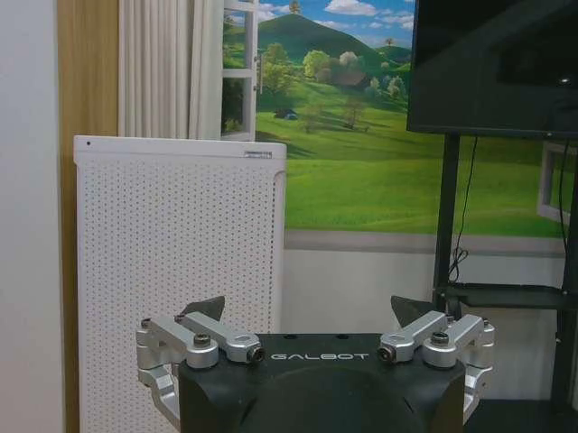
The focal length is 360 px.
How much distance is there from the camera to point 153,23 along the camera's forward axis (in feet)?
4.107

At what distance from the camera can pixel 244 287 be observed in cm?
95.3

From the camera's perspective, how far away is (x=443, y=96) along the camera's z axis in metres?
1.149

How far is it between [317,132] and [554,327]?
4.239 feet

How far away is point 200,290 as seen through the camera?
0.954 m

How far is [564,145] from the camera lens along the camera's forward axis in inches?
55.64

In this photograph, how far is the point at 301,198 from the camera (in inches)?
57.17

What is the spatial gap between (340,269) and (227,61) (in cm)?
95.6

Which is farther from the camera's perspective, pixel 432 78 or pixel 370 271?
pixel 370 271

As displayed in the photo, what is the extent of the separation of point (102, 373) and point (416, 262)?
1.183 m

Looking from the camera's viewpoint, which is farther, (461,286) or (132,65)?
(461,286)

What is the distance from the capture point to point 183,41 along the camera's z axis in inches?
49.53

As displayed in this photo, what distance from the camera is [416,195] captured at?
1443 mm

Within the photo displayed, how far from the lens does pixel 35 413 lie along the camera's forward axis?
1021mm

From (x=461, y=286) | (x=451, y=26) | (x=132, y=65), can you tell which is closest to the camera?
(x=451, y=26)

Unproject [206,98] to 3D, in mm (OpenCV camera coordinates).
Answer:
(-296, -437, 1268)

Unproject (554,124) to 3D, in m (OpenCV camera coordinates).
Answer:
(0.885, -0.321, 1.173)

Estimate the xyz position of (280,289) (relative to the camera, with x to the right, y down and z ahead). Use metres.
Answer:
(-0.024, 0.187, 0.971)

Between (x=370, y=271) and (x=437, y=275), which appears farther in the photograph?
(x=370, y=271)

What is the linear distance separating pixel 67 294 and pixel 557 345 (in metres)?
1.766

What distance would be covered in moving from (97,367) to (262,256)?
556mm

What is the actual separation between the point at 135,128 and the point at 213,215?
0.593 m

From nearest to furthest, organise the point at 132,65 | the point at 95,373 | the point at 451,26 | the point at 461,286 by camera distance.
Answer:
the point at 95,373 < the point at 451,26 < the point at 132,65 < the point at 461,286
